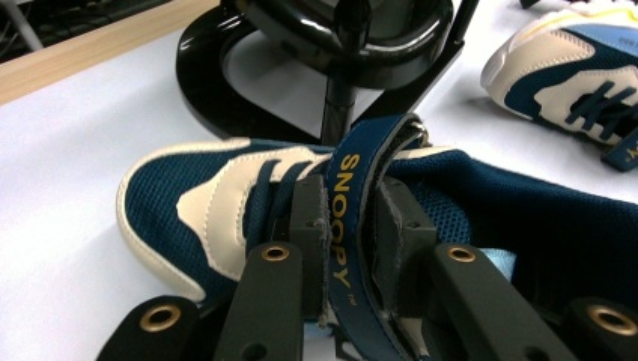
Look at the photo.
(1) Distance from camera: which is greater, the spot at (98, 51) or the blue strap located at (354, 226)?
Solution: spot at (98, 51)
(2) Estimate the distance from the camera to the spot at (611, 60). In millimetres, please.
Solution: 227
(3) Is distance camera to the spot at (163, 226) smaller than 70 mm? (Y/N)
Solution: N.
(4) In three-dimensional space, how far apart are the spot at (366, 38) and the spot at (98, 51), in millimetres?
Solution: 333
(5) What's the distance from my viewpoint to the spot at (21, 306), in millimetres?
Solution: 174
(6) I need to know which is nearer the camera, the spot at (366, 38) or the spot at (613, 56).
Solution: spot at (366, 38)
